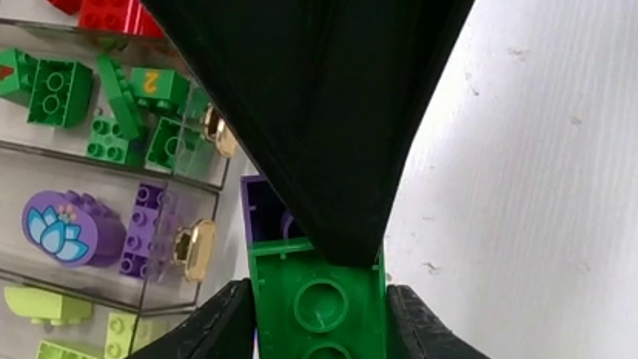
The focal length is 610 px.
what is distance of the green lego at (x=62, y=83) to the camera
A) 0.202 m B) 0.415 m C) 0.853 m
B)
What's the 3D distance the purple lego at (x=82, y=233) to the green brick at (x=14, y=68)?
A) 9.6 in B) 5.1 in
B)
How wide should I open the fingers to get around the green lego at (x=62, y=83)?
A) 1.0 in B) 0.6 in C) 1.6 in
C)
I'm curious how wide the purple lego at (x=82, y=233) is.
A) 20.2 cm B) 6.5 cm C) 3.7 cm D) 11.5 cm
B)
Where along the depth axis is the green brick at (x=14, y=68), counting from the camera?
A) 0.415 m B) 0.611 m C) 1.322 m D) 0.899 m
A)
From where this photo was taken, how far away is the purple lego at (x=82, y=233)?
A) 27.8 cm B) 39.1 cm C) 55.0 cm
B)
